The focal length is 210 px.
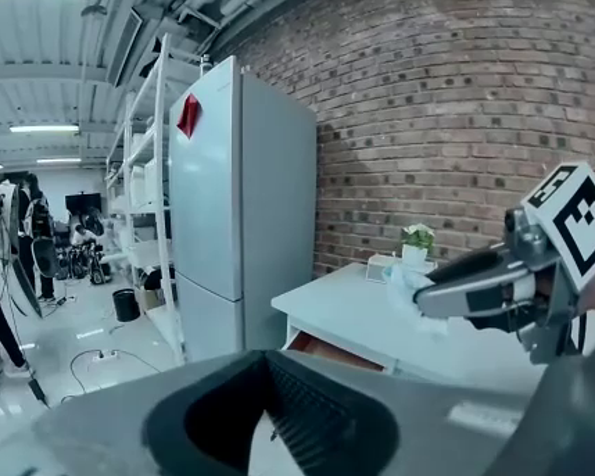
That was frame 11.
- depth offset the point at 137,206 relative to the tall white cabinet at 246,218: 483 mm.
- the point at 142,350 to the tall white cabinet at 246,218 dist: 1336 mm.
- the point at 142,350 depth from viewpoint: 1121 mm.
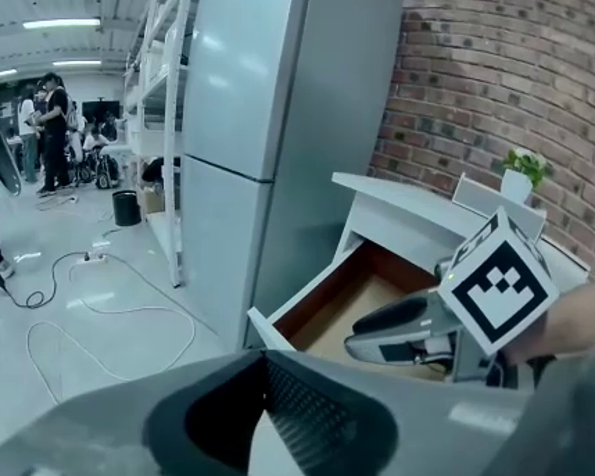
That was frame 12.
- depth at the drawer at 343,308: 442 mm.
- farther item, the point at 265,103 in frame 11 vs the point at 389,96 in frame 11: The point at 389,96 in frame 11.
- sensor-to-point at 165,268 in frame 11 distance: 941 mm.
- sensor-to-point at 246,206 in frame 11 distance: 683 mm.
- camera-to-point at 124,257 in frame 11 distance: 1316 mm.
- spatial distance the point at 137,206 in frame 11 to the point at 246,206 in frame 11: 1044 mm.
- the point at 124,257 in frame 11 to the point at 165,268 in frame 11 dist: 790 mm.
